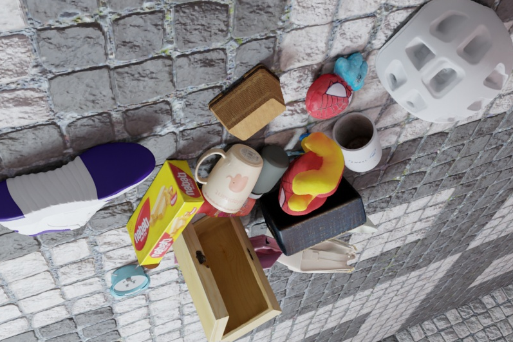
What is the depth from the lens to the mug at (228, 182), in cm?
105.2
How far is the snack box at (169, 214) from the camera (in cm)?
104.7
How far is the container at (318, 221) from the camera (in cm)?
123.0
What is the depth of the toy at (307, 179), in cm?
110.5
